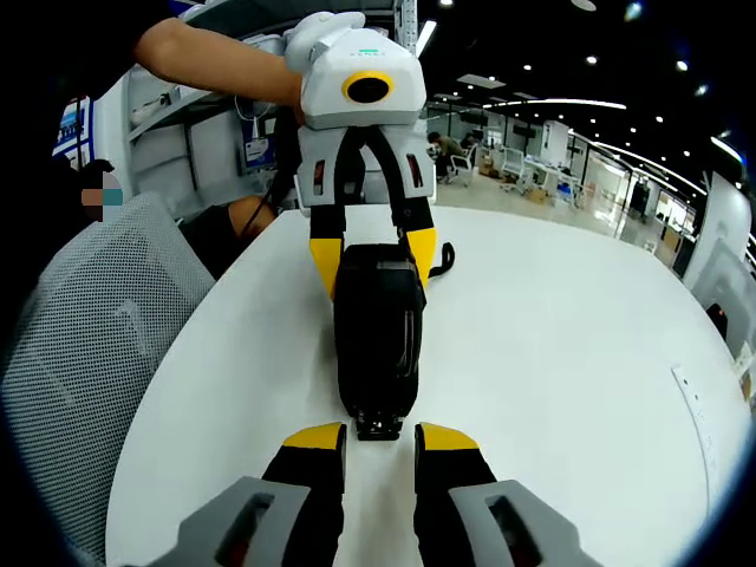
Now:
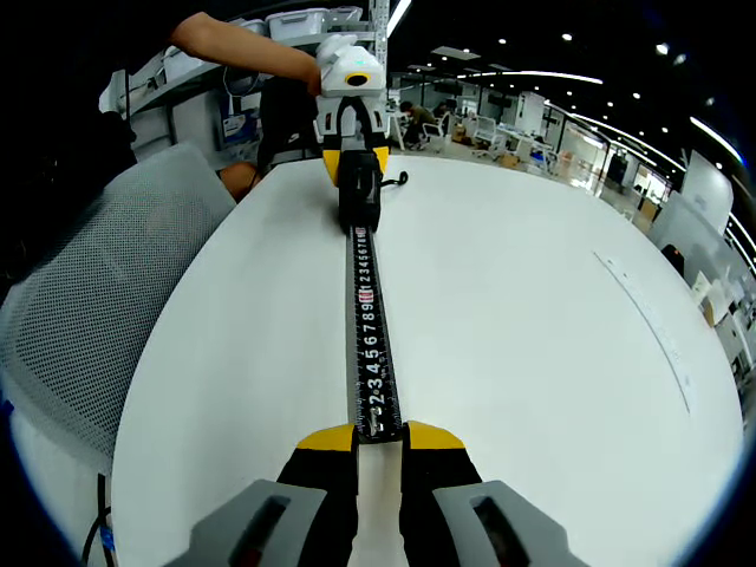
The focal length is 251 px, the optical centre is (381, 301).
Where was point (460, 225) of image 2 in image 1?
[535, 368]
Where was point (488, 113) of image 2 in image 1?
[514, 145]
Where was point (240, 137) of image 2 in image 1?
[262, 163]
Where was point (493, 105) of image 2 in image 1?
[518, 136]
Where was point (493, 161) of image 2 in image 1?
[521, 196]
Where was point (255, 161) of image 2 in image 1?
[267, 196]
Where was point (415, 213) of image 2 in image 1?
[468, 345]
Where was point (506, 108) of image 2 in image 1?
[531, 138]
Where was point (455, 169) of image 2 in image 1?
[507, 231]
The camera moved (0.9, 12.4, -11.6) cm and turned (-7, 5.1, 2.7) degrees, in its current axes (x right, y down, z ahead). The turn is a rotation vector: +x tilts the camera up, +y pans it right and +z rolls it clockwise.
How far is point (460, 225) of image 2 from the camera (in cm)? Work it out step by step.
In image 1: (535, 368)
Lens distortion: too large to triangulate
Depth by eye ≈ 30.0 cm
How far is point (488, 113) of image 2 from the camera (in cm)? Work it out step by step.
In image 1: (514, 145)
Lens distortion: too large to triangulate
Depth by eye ≈ 387.1 cm
